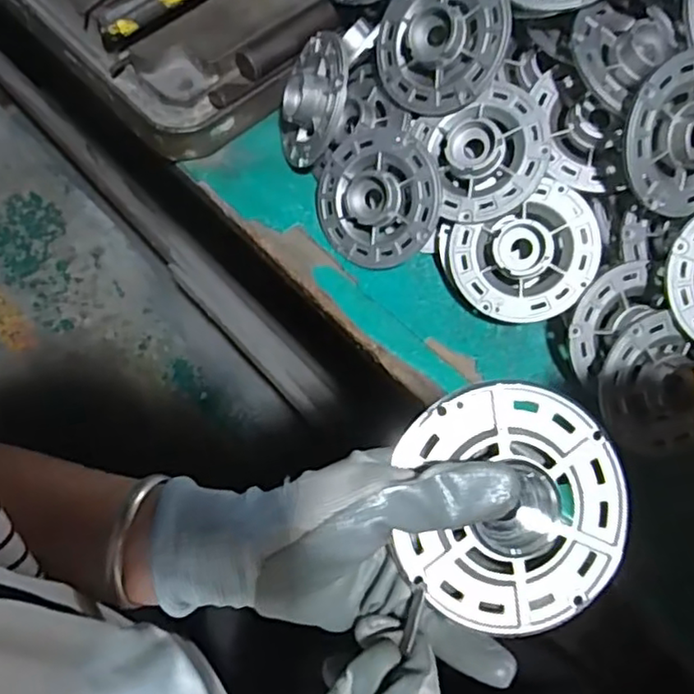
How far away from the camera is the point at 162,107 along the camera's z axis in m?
0.573

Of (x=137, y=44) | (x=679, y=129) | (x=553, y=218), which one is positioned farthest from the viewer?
(x=137, y=44)

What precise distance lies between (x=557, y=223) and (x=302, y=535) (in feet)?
1.138

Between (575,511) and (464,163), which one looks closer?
(575,511)

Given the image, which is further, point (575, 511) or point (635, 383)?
point (635, 383)

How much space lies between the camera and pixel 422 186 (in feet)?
1.677

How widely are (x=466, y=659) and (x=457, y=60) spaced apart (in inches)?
16.59

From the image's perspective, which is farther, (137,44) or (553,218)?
(137,44)

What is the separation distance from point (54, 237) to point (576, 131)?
1.165 m

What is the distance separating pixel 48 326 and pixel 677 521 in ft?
3.822

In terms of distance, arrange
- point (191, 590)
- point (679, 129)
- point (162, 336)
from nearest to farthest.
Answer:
point (191, 590)
point (679, 129)
point (162, 336)

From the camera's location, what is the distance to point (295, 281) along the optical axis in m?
0.559

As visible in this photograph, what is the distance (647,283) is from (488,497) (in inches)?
12.07

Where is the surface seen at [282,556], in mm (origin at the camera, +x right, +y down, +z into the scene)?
(-25, 82, 254)

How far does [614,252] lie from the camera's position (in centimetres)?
52.3

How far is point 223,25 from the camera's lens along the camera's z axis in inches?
22.88

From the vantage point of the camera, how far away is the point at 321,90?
54.4cm

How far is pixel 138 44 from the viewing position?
22.09 inches

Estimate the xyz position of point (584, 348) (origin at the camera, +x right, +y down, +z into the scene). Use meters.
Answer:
(0.181, 0.001, 0.492)

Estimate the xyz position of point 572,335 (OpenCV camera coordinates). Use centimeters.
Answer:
(17.1, -0.8, 48.9)

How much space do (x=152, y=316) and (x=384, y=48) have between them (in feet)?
2.863

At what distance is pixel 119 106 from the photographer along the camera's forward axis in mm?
599

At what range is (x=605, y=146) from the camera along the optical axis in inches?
19.49
